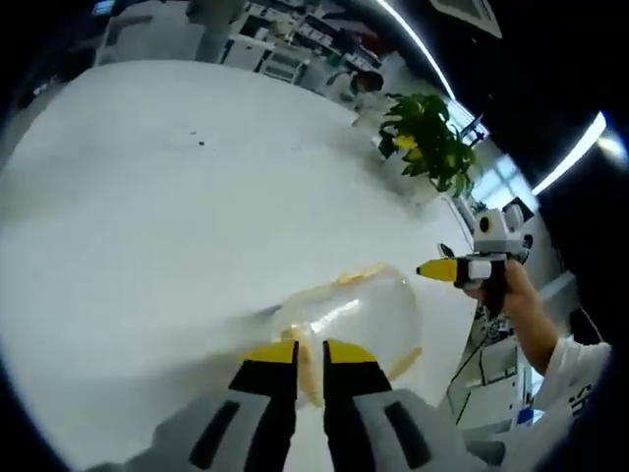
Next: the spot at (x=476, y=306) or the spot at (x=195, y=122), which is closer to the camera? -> the spot at (x=195, y=122)
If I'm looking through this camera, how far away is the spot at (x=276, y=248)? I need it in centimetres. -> about 25.8 centimeters
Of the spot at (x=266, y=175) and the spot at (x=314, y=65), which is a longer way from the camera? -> the spot at (x=314, y=65)
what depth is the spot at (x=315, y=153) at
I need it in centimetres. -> about 44.9 centimeters
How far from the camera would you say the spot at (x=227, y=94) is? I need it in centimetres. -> about 41.1 centimeters
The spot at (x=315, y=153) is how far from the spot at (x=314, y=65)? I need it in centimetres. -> about 179.2 centimeters
